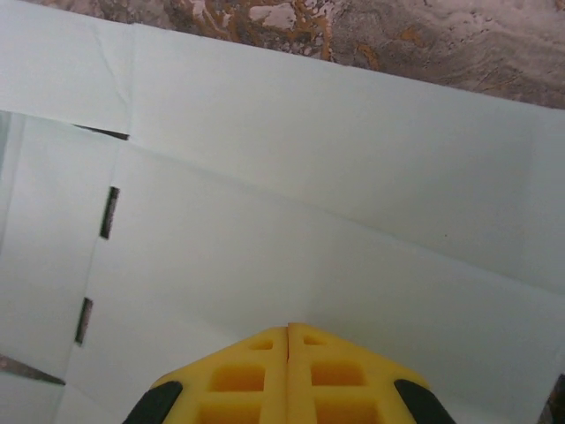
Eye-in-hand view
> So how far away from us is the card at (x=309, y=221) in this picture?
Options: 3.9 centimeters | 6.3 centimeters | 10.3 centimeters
10.3 centimeters
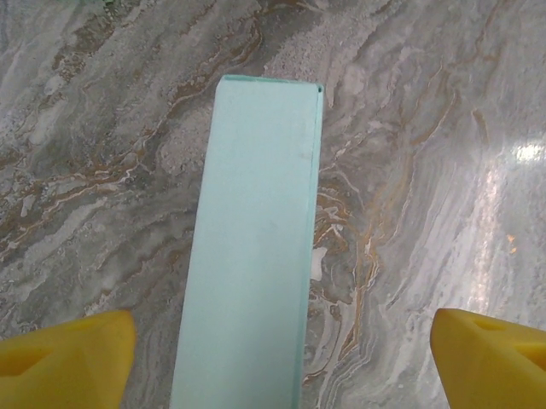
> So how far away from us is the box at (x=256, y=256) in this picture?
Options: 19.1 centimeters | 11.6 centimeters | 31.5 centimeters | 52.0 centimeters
11.6 centimeters
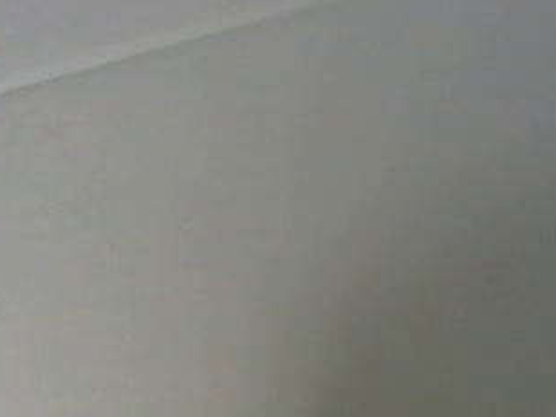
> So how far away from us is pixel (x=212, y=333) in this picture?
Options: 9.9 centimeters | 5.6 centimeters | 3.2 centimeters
9.9 centimeters
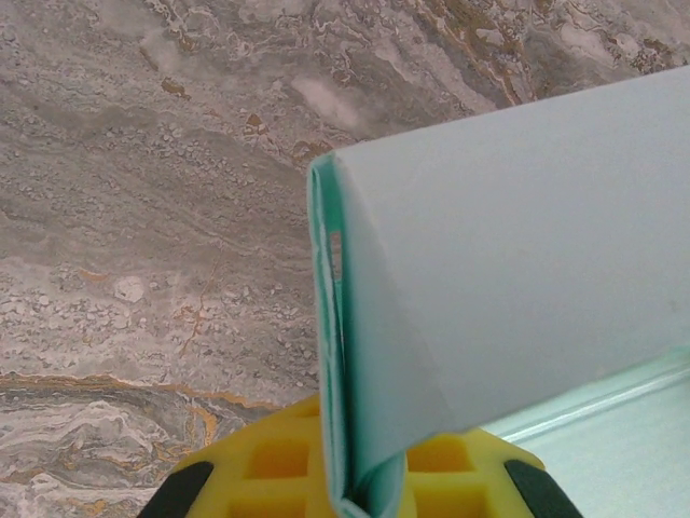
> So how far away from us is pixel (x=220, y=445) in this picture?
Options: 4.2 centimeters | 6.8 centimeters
6.8 centimeters
